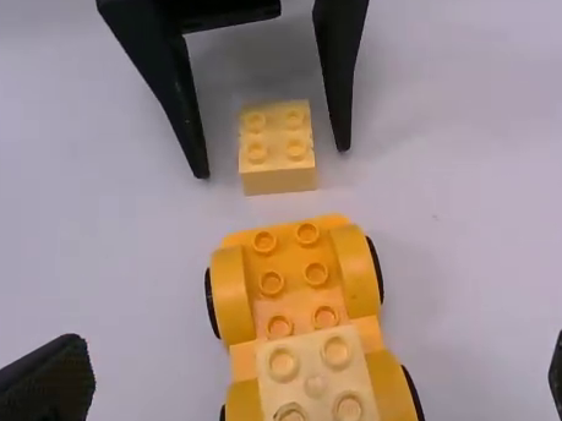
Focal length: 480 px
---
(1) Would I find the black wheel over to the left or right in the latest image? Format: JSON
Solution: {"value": "right"}
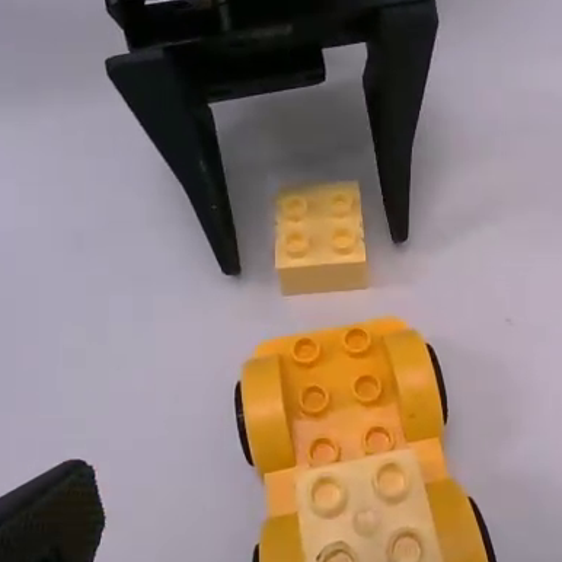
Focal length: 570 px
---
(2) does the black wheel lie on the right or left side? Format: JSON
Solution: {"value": "right"}
